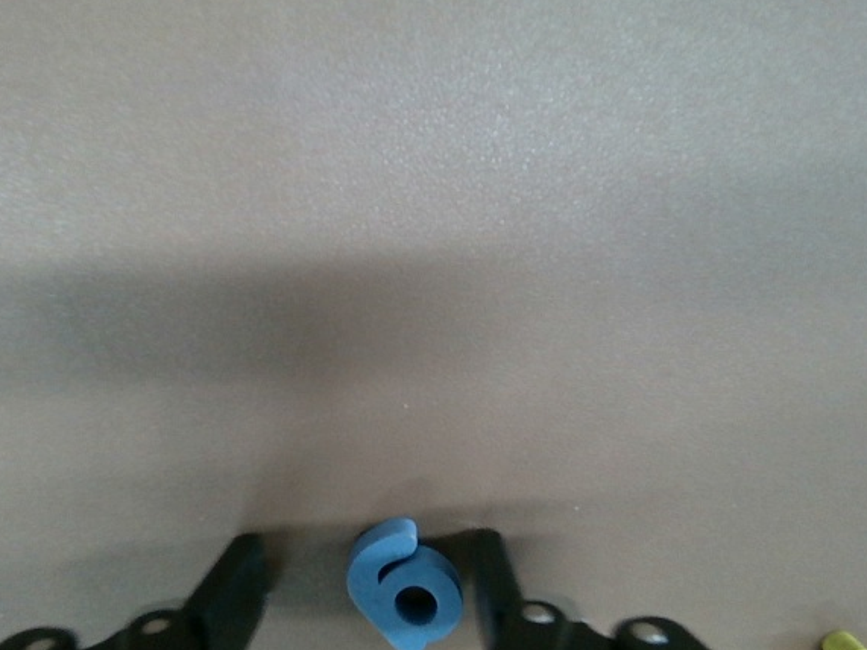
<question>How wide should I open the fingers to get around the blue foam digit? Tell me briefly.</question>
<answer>The estimated width of the blue foam digit is 3.2 cm.</answer>
